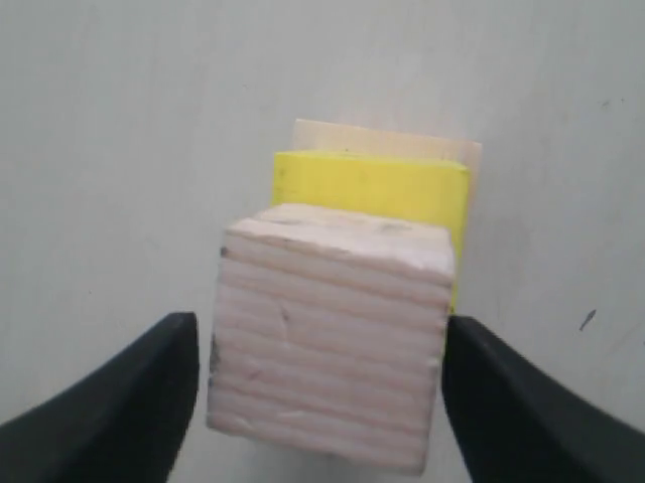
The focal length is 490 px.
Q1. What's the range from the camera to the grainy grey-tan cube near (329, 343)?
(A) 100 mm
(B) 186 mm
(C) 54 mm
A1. A

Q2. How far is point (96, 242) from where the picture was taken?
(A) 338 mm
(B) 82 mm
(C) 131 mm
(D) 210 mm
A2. A

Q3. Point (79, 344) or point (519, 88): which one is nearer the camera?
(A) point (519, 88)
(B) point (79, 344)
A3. A

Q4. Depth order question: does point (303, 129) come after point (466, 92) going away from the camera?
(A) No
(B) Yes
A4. A

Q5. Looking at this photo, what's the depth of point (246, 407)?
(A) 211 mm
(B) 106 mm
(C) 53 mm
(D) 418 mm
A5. B

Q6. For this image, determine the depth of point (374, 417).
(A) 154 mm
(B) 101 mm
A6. B

